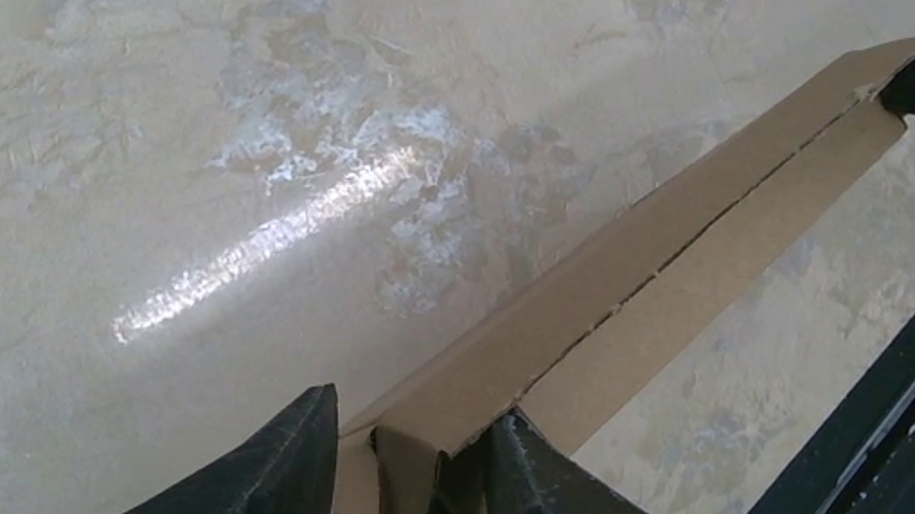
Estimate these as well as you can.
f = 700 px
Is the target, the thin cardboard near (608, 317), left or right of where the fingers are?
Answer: right
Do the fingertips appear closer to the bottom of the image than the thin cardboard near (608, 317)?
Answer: yes
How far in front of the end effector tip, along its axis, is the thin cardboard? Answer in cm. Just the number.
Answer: 2.2
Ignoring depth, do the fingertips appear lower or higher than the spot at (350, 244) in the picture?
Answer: lower
